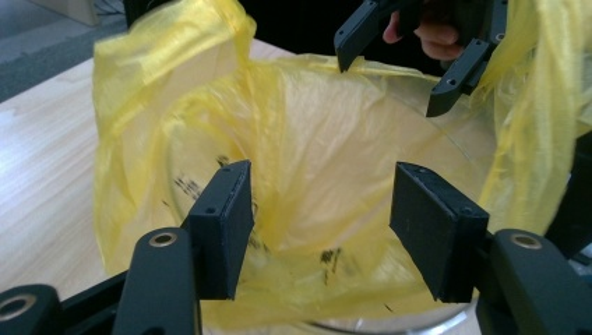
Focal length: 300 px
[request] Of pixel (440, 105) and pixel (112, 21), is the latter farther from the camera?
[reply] yes
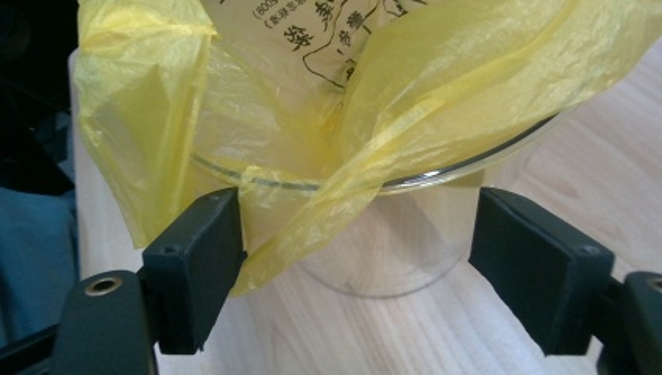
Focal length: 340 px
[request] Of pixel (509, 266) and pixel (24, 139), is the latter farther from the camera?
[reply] yes
